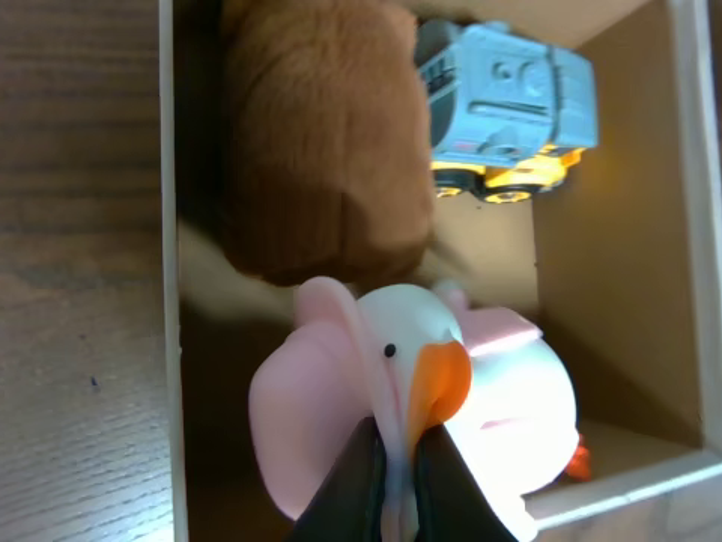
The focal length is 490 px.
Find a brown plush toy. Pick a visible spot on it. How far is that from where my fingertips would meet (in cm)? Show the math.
Where the fingertips would meet: at (387, 444), depth ≈ 9.5 cm
Brown plush toy: at (327, 196), depth ≈ 14.8 cm
Ahead = object depth − fingertip depth = 14.8 − 9.5 = 5.3 cm
Right of the fingertips ≈ -1.9 cm
Down from the fingertips ≈ -5.6 cm
Distance = √(ahead² + right² + down²) = √(5.3² + (-1.9)² + (-5.6)²) = 7.9 cm
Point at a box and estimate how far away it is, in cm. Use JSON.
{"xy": [602, 256], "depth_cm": 22.6}
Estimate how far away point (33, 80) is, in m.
0.183
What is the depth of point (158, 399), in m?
0.193
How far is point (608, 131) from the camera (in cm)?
21.8
